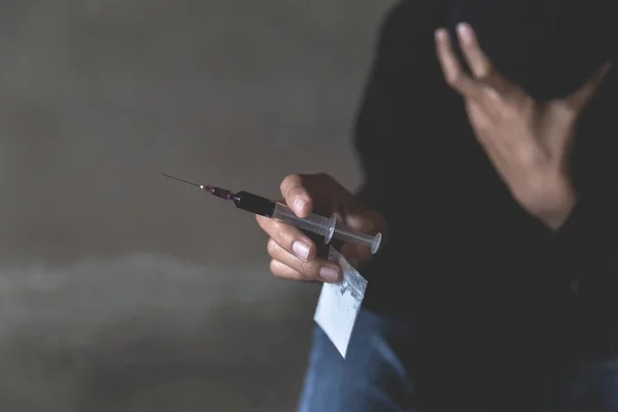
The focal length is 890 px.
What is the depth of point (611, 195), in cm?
66.8
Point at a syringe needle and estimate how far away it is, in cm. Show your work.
Pixel: (182, 180)
Edges: (161, 173), (203, 186)
Span in pixels = √((203 - 161)² + (186 - 173)²) = 44 px
True span ≈ 3.0 cm
Depth = focal length · true span / span in pixels = 890 · 3.0 / 44 = 60.7 cm
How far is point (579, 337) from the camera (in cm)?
68.4
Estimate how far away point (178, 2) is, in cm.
83.4
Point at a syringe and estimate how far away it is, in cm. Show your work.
Pixel: (290, 216)
Edges: (163, 173), (379, 245)
Span in pixels = √((379 - 163)² + (245 - 173)²) = 228 px
True span ≈ 15.1 cm
Depth = focal length · true span / span in pixels = 890 · 15.1 / 228 = 58.9 cm
